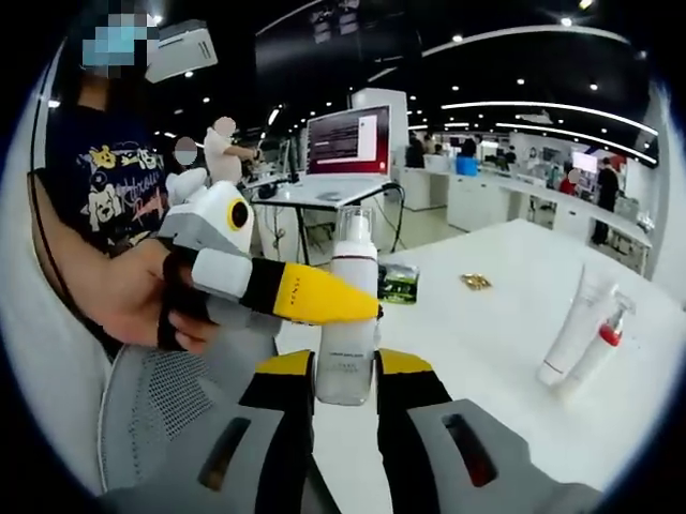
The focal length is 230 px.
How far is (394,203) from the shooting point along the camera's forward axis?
13.777 feet

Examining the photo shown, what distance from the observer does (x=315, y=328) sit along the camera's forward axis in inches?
14.80

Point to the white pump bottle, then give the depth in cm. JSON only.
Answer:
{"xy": [345, 359], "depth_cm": 9.9}

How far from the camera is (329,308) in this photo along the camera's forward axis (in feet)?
0.327

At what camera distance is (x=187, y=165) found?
1.237 meters

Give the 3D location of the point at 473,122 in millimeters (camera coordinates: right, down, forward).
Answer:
(3401, -3489, 4578)

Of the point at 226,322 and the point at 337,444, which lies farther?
the point at 337,444

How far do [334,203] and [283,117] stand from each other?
211.10 inches

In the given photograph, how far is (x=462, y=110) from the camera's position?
4451 millimetres

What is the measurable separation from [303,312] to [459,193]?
3.168m

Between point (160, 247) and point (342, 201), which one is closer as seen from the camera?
point (160, 247)

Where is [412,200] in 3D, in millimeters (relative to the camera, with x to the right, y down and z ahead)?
(1156, -916, 3730)

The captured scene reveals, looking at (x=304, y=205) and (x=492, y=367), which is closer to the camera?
(x=492, y=367)

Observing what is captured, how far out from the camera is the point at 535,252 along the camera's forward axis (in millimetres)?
566

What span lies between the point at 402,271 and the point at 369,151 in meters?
0.375

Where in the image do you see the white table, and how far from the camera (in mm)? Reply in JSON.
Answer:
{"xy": [504, 364], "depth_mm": 250}

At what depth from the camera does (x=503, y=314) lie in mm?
350

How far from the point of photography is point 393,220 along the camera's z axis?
130.20 inches

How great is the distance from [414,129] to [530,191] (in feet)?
12.276
